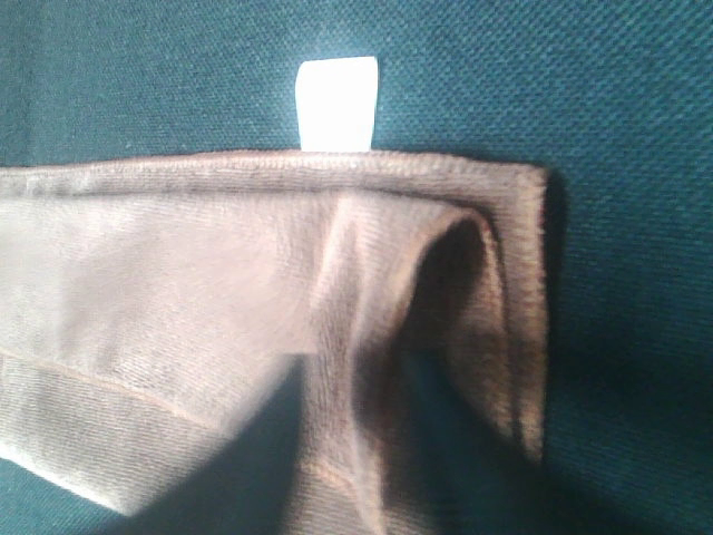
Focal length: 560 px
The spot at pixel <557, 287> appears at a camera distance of 124 millimetres.
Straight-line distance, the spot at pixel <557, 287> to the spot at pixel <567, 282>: 3 millimetres.
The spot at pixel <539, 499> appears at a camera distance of 67 millimetres.
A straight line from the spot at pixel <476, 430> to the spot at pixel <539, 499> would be 18 millimetres long.
